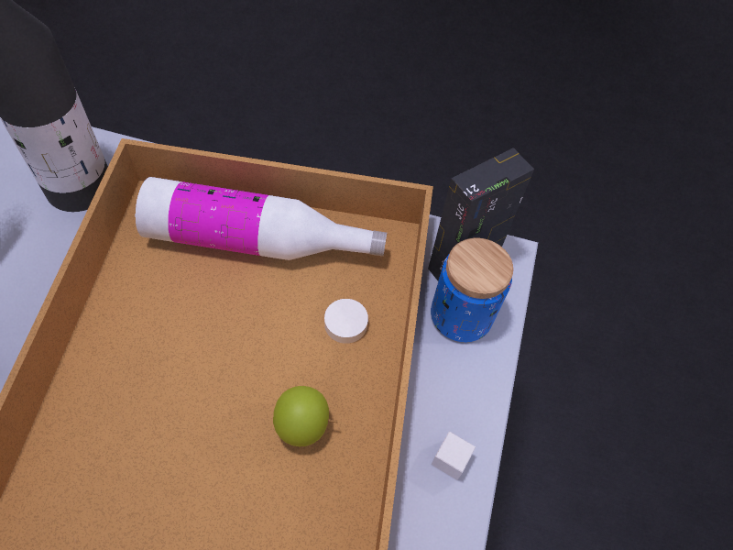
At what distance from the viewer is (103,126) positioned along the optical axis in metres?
1.777

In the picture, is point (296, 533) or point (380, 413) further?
point (380, 413)

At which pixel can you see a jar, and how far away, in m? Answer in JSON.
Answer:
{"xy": [471, 289], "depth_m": 0.690}

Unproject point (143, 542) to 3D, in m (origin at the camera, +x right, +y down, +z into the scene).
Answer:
(-0.222, 0.266, 0.650)

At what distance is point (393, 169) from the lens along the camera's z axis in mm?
1755

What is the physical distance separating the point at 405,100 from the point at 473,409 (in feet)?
4.348

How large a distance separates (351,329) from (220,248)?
194 millimetres

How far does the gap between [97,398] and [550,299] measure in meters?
1.126

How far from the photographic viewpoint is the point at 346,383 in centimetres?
75.0

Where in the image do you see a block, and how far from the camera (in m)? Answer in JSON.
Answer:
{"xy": [453, 456], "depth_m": 0.683}

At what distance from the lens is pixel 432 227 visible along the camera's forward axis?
0.877 m

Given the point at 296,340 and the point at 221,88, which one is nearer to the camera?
the point at 296,340

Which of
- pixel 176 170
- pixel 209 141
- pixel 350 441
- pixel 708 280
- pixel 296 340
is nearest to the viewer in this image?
pixel 350 441

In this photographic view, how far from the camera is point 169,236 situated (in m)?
0.795

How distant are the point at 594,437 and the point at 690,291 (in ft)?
1.583

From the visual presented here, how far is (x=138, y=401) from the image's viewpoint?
2.379ft

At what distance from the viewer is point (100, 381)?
28.91 inches

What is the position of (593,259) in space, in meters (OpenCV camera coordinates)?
(0.569, -0.038, 1.636)

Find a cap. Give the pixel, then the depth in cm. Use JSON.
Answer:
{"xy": [345, 321], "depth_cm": 77.3}

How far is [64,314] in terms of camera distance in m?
0.737

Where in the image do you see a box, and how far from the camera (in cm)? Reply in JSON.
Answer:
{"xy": [481, 204], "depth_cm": 69.4}
